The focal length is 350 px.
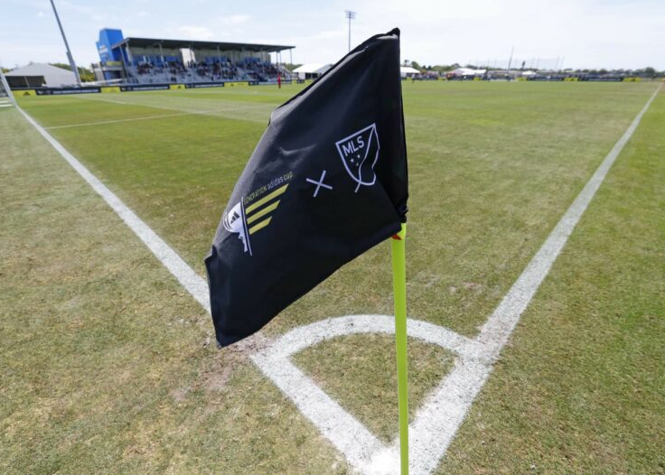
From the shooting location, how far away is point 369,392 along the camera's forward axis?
2.25 metres

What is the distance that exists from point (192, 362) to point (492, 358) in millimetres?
2140

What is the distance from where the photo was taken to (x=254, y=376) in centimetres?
240

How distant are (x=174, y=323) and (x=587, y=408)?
9.74 feet

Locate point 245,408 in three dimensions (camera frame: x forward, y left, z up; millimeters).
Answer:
(2162, 535, -1051)

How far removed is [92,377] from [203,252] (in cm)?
192

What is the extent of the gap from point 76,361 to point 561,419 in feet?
10.7

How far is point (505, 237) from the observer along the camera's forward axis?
4318 mm

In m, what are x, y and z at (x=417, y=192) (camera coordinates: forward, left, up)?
(5.83, -1.41, 0.74)

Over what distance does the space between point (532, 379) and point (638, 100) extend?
28.4 metres

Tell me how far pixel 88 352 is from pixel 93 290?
994 mm

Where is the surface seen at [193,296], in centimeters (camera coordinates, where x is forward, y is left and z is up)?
(328, 129, -55)

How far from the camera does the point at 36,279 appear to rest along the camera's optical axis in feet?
11.9

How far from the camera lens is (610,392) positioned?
221 centimetres

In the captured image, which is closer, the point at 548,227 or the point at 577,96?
the point at 548,227

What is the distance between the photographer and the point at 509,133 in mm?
11196

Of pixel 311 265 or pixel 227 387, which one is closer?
pixel 311 265

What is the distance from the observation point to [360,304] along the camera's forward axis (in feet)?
10.2

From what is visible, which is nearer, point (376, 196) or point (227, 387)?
point (376, 196)

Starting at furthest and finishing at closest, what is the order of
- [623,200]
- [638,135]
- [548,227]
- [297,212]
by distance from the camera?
1. [638,135]
2. [623,200]
3. [548,227]
4. [297,212]

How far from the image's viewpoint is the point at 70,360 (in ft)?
8.45

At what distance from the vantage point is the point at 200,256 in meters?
4.01

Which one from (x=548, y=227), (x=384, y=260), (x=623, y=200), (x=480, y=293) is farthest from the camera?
(x=623, y=200)
